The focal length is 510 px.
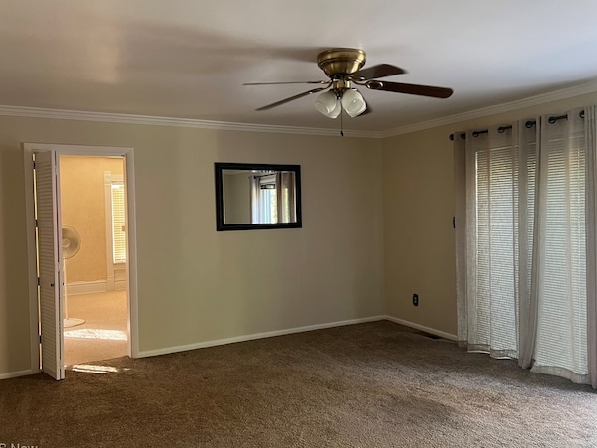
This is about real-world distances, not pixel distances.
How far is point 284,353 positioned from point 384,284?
1834 millimetres

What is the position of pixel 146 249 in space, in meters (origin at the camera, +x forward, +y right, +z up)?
(4.73, -1.42, -0.24)

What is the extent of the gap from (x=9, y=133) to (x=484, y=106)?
4021 millimetres

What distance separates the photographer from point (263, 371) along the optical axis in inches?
167

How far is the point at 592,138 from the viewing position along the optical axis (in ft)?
12.0

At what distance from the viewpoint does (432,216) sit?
531 centimetres

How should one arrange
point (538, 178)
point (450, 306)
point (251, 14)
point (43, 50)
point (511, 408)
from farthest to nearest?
point (450, 306), point (538, 178), point (511, 408), point (43, 50), point (251, 14)

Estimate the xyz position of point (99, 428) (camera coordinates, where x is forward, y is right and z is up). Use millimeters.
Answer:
(3195, -1250, -1287)

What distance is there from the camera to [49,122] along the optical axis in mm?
4287

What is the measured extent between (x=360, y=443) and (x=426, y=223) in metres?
2.93

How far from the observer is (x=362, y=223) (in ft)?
19.5

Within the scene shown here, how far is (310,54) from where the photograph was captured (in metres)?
2.83

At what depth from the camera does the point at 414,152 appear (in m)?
5.50

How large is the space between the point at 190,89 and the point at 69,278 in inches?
214

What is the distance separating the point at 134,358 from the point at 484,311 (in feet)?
10.5

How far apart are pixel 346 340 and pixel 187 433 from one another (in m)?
2.37

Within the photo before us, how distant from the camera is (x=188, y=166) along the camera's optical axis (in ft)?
16.1

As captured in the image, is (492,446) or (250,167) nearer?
(492,446)

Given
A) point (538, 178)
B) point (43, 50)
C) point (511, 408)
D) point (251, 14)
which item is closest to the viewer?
point (251, 14)

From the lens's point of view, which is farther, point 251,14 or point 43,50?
point 43,50

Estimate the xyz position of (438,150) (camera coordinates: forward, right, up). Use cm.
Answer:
(518, 142, 74)

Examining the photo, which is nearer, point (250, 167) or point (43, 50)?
point (43, 50)

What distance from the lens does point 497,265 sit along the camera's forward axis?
4461 mm
